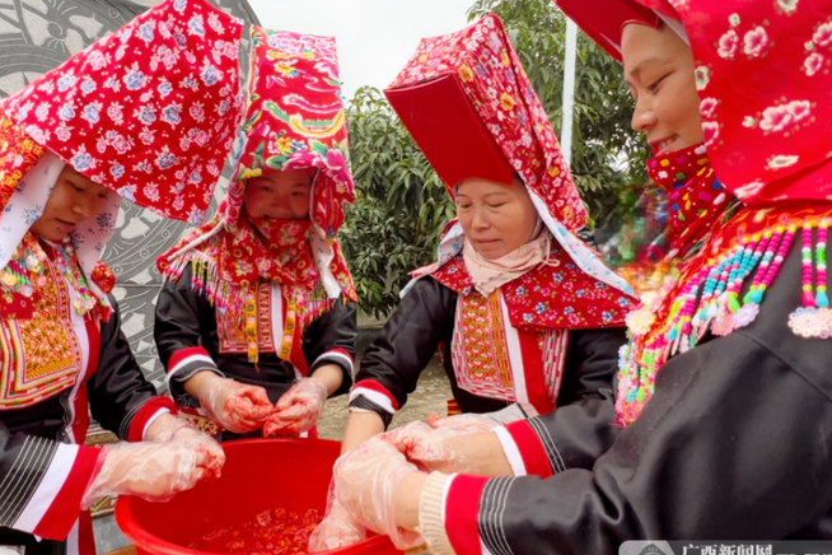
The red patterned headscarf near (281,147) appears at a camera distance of 1413 mm.
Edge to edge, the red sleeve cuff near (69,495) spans 59 mm.
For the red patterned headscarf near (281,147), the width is 314 mm.
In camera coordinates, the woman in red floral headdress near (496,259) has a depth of 1291 mm.
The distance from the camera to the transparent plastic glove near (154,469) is 952 mm.
